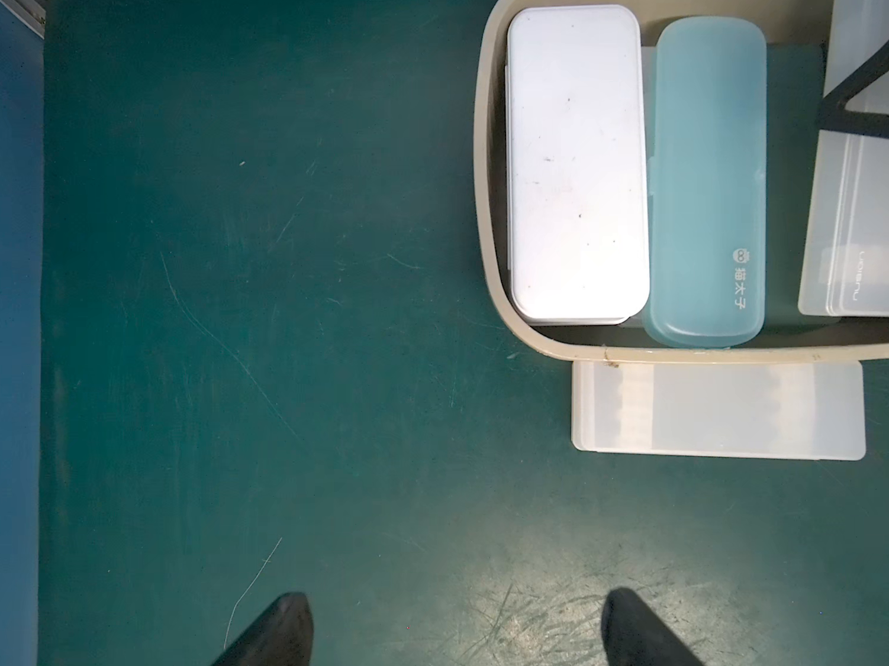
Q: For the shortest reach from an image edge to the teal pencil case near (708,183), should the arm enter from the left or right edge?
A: right
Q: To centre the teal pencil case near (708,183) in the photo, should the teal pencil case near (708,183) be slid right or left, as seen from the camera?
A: left
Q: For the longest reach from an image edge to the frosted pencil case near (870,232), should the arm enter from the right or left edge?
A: left
